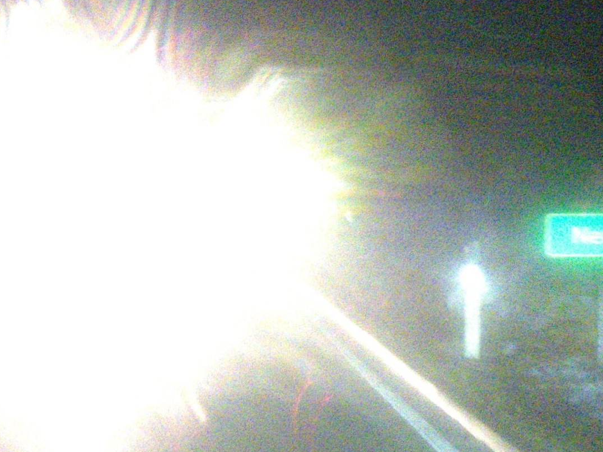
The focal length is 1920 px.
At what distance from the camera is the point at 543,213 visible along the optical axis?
15.7 meters

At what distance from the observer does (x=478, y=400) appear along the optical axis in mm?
15621

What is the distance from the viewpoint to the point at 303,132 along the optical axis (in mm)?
66478

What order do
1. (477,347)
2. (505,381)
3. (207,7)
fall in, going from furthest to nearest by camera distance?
(207,7)
(477,347)
(505,381)

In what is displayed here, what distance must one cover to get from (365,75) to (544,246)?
50948 mm

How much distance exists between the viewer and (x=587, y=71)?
1558cm

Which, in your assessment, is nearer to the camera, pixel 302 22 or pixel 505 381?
pixel 505 381

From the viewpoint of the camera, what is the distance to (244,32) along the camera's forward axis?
217 feet

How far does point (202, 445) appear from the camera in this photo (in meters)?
12.3

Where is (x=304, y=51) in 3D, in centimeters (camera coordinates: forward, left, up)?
(6631, -10, 598)

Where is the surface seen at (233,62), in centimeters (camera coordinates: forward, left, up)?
(6630, 235, 561)

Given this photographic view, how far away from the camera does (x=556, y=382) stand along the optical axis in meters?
15.6

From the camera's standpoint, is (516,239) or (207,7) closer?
(516,239)

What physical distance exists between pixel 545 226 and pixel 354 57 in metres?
50.9

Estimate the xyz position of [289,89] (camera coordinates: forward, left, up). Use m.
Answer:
(66.35, 0.41, 4.70)

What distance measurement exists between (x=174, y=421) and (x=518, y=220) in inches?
144

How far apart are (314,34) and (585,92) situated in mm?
50915

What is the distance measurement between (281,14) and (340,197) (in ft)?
21.6

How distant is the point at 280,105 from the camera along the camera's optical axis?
6642cm

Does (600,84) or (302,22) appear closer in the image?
(600,84)

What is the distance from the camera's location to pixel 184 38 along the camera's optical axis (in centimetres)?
6607

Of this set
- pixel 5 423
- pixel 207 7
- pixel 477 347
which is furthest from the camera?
pixel 207 7

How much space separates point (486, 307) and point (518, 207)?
1834 millimetres
